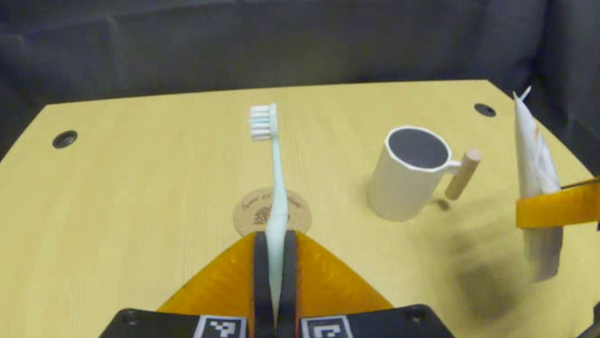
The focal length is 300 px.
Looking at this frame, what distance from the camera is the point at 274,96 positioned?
64.4cm

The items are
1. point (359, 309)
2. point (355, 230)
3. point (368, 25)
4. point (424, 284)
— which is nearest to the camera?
point (359, 309)

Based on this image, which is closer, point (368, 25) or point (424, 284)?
point (424, 284)

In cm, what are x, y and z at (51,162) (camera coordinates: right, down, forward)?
(-48.8, 1.3, 42.5)

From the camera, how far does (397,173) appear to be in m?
0.322

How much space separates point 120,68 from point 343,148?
624 mm

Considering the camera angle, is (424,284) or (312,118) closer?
(424,284)

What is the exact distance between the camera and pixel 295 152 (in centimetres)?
49.4

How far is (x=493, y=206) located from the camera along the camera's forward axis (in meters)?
0.390

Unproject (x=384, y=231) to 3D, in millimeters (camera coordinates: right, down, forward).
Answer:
(112, 98, 371)

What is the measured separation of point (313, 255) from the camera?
116 millimetres

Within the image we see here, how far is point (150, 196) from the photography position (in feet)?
1.321

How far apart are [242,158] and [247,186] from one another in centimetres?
7.4

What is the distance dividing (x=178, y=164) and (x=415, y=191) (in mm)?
366

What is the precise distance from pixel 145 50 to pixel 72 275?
615mm

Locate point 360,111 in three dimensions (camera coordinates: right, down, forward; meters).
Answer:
(0.130, -0.135, 0.600)

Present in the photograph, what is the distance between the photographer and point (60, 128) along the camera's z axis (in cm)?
51.1

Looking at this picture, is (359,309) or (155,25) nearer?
(359,309)

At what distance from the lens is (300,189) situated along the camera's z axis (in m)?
0.428

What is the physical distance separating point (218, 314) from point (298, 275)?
35 mm

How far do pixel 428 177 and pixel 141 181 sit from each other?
41.5 cm

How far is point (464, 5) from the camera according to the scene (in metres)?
0.597

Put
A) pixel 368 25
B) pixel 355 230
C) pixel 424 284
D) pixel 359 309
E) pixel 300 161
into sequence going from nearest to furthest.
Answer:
pixel 359 309
pixel 424 284
pixel 355 230
pixel 300 161
pixel 368 25
